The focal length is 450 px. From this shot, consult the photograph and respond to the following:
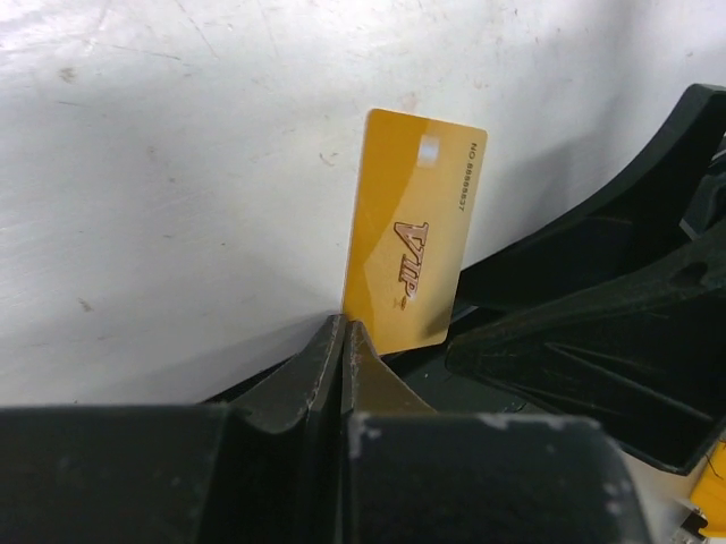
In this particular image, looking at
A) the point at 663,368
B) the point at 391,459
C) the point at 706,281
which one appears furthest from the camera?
the point at 663,368

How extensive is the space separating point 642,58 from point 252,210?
7.74 inches

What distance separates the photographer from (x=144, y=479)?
1.18 inches

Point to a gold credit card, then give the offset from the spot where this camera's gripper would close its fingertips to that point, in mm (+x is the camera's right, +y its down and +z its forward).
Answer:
(413, 227), offset (24, -35, 8)

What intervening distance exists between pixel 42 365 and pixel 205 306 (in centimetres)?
4.0

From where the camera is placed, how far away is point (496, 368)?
0.15 meters

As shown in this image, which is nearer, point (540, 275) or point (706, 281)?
point (706, 281)

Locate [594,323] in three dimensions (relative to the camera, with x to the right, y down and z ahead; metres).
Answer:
(0.071, 0.014, 0.134)

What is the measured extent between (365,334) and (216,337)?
43mm

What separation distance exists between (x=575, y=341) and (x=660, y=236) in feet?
0.23

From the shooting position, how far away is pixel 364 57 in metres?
0.13

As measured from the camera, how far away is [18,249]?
0.10m

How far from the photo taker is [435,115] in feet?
0.48

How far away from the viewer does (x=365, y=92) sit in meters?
0.13

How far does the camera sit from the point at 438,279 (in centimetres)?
17.3

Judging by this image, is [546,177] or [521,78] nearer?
[521,78]

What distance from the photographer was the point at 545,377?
0.15m

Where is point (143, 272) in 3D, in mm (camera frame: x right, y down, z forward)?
(-55, -1, 112)
